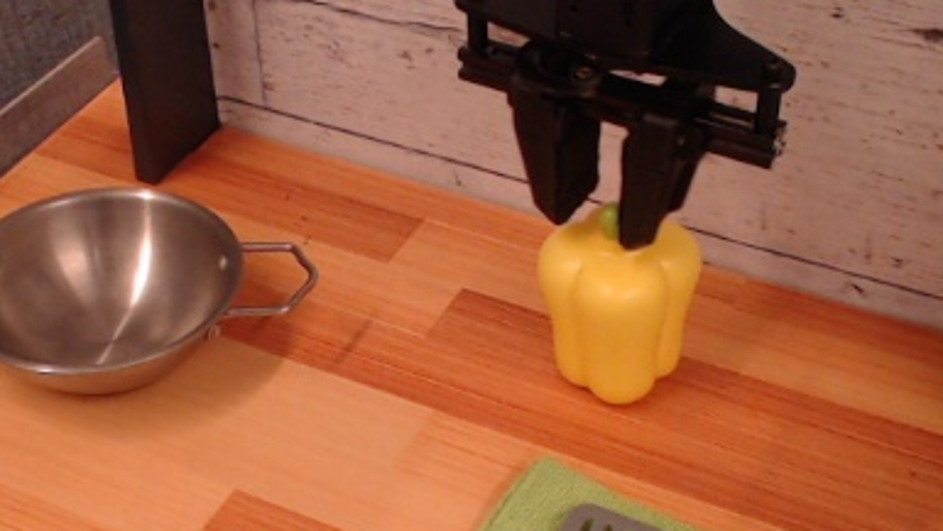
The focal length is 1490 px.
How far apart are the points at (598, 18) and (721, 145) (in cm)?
5.0
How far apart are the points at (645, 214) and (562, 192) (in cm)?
3.2
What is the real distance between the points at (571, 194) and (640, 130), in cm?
5.3
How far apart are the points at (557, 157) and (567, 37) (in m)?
0.04
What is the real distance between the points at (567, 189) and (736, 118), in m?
0.06
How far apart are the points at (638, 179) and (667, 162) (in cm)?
1.3
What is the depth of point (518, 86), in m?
0.43
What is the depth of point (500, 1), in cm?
43.0
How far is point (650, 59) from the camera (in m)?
0.41
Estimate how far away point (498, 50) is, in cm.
44.5
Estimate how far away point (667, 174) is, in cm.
42.4
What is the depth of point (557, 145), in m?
0.44
